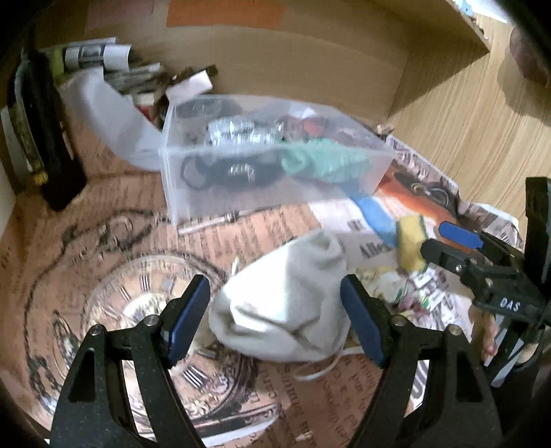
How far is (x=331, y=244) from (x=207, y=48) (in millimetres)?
387

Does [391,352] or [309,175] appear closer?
[391,352]

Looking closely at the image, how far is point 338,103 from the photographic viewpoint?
1.352 feet

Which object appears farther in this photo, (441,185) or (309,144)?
(441,185)

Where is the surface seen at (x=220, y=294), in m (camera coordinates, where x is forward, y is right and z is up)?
(0.119, -0.033, -0.043)

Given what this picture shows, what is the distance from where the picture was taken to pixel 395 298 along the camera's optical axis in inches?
5.98

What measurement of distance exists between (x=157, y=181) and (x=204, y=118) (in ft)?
0.411

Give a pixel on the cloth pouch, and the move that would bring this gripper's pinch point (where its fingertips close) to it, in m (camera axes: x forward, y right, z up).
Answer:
(282,303), offset (-0.020, 0.004, -0.009)

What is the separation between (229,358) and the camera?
11.6 cm

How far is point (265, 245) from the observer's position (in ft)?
0.624

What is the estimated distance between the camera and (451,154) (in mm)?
295

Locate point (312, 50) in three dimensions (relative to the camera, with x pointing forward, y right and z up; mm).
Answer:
(308, 73, 338)

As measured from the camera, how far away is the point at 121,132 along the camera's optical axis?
0.209 meters

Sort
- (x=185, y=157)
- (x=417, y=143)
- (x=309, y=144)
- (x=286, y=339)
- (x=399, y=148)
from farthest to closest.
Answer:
(x=399, y=148) > (x=417, y=143) > (x=309, y=144) > (x=185, y=157) > (x=286, y=339)

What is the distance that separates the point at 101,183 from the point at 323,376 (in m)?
0.309

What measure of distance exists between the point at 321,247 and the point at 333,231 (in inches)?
3.72

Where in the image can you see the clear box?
(262,162)

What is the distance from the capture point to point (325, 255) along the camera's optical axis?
12.1 cm

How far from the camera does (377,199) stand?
0.275 meters
